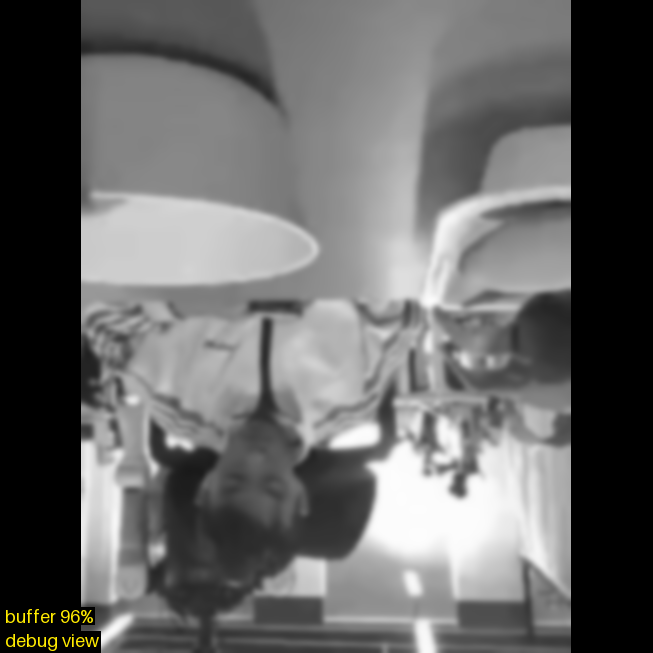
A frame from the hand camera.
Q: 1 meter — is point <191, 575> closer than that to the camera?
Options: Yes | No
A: No
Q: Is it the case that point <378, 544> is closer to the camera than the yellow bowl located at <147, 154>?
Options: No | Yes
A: No
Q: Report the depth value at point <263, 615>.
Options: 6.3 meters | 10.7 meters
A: 6.3 meters
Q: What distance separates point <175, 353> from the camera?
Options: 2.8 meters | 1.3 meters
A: 1.3 meters
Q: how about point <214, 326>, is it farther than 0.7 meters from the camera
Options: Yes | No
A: Yes
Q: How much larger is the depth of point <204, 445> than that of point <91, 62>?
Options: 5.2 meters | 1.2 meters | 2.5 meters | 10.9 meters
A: 1.2 meters
